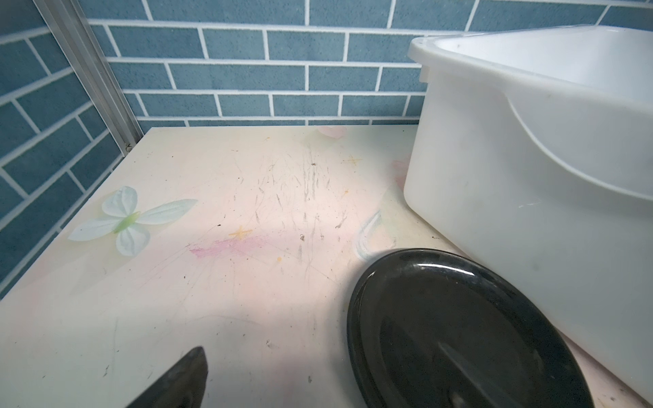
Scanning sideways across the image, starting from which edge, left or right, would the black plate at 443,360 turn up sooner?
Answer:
right
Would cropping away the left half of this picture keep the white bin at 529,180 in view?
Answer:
yes
